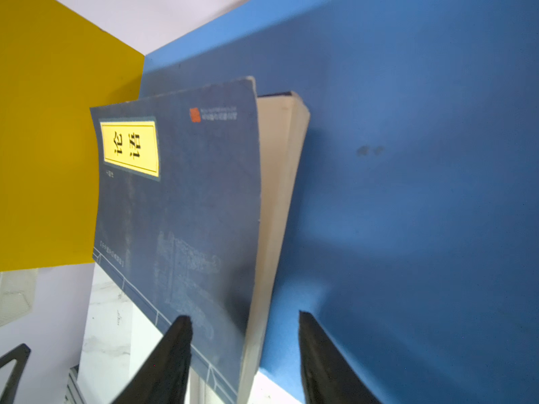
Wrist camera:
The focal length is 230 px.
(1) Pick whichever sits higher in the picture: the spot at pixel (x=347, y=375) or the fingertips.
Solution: In the picture, the fingertips appear higher than the spot at pixel (x=347, y=375).
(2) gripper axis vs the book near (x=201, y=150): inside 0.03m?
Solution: No.
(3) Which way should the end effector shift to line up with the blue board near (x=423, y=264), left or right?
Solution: Pretty sure it's right.
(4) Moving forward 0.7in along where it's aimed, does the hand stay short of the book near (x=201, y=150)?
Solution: Yes.
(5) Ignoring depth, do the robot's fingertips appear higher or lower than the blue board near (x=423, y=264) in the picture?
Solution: In the picture, the robot's fingertips appear lower than the blue board near (x=423, y=264).
